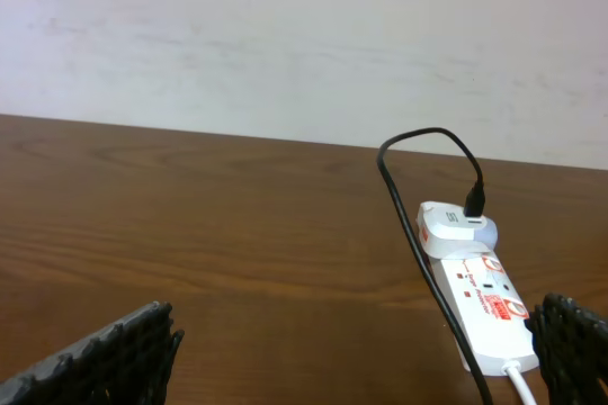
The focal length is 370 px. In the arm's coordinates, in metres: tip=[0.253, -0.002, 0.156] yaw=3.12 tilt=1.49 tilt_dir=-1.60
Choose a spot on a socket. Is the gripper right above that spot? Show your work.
Socket: pixel (489, 294)
Where the gripper would land: below the image
Error right in the image ≈ 0.138 m
Error up in the image ≈ 0.172 m
Image right, in the arm's axes = (cos(yaw), sin(yaw)) = (cos(3.12), sin(3.12)) = (-1.000, 0.022)
Image up, in the arm's axes = (-sin(yaw), cos(yaw)) = (-0.022, -1.000)
Move = error right × image right + error up × image up = 0.138 × (-1.000, 0.022) + 0.172 × (-0.022, -1.000) = (-0.142, -0.169) m
New position = tip + move = (0.253, -0.002) + (-0.142, -0.169) = (0.111, -0.171) m
Distance to move = √((-0.142)² + (-0.169)²) = 0.221 m
Lined up (within 0.02 m)? 0.221 ≥ 0.02, so no
